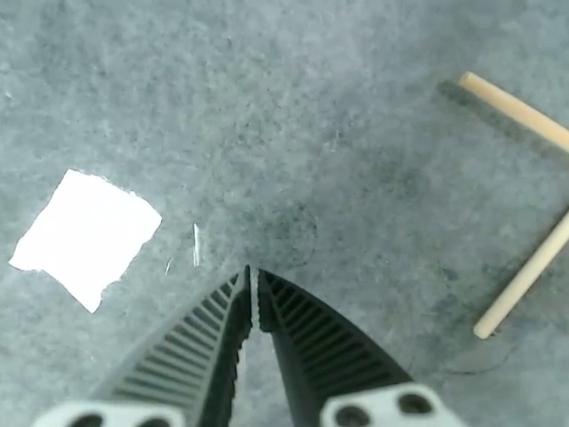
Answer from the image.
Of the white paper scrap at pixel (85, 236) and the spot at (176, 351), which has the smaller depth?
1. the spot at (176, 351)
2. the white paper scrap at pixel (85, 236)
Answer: 1.
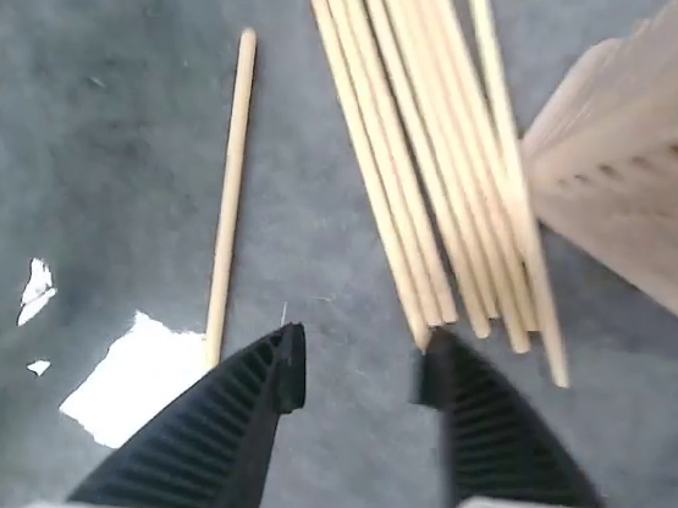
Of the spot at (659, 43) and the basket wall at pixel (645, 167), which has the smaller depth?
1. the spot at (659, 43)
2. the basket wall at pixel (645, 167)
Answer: 2.
